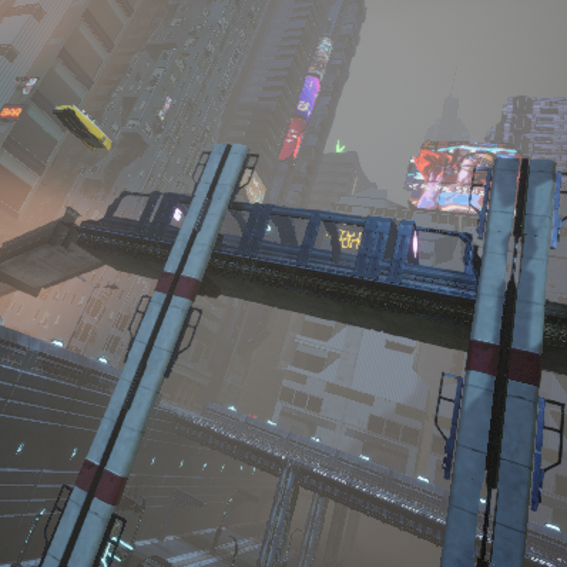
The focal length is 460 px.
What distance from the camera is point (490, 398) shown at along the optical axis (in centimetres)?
1721

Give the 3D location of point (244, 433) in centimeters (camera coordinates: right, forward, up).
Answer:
(-584, 6494, -1977)

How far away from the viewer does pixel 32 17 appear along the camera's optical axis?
4250 cm

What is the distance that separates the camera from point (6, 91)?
41957 millimetres

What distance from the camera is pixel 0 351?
27893 millimetres

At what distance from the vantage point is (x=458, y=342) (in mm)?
22546

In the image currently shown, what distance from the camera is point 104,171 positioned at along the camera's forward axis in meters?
59.7

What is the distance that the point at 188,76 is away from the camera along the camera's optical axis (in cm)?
6154

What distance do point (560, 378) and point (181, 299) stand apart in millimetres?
73882

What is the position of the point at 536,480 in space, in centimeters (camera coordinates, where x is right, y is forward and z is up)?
(771, 1642, -596)

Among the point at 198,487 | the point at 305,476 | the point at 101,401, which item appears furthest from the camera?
the point at 198,487

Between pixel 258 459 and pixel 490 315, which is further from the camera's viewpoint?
pixel 258 459

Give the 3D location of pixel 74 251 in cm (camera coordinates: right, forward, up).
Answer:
(-1446, 2984, 225)

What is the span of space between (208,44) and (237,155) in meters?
50.2

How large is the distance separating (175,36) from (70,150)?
2373cm

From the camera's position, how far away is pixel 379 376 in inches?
3328

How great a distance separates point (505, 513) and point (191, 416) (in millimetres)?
38843

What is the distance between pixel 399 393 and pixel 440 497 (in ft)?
97.1

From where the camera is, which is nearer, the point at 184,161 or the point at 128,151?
the point at 128,151

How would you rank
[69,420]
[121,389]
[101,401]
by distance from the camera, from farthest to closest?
[101,401] → [69,420] → [121,389]

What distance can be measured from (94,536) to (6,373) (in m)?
14.2

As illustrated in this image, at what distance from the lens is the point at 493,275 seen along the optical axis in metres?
18.6

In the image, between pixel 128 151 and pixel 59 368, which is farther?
pixel 128 151
